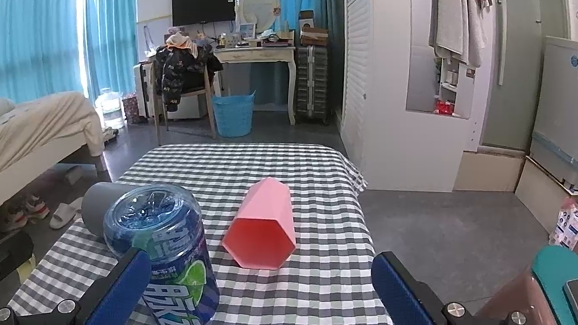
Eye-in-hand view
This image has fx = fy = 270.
Operator: Does the pink hexagonal cup at (261,235) measure less than 30 millimeters from side to side? Write 1 for yes and 0 for no.
Robot: 0
Operator: How far does the pink hexagonal cup at (261,235) lie from the point of view of this shot?
Robot: Around 232 millimeters
